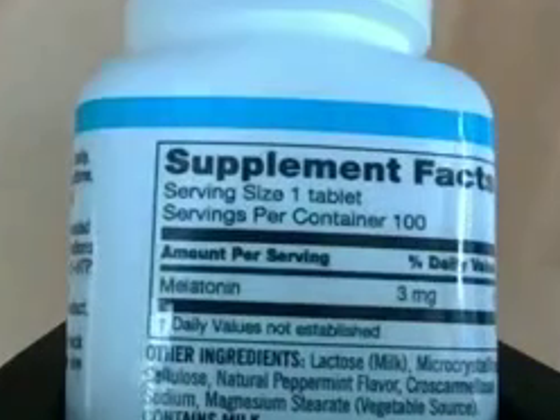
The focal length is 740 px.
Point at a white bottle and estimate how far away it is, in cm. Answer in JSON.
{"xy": [283, 382], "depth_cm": 6.8}
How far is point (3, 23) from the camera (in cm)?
15.4
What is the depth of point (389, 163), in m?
0.070
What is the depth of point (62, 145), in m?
0.149
